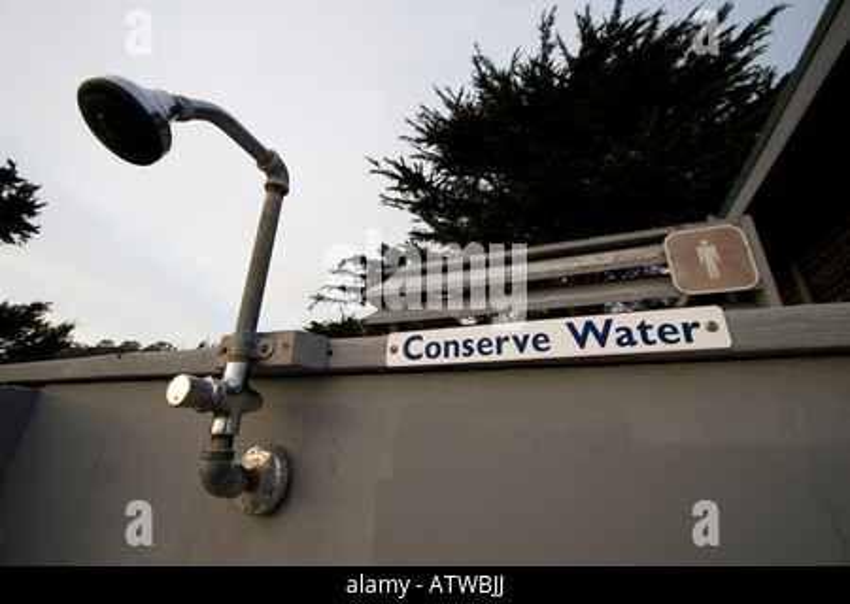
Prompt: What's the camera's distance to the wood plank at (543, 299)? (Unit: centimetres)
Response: roughly 103.4 cm

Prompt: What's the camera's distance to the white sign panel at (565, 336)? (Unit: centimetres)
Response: roughly 65.3 cm

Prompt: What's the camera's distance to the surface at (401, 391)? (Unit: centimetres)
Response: roughly 74.1 cm

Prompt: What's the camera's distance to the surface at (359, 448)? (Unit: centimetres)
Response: roughly 72.5 cm

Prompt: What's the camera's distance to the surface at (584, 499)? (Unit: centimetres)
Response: roughly 61.6 cm

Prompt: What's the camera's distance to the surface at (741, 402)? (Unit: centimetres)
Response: roughly 60.6 cm

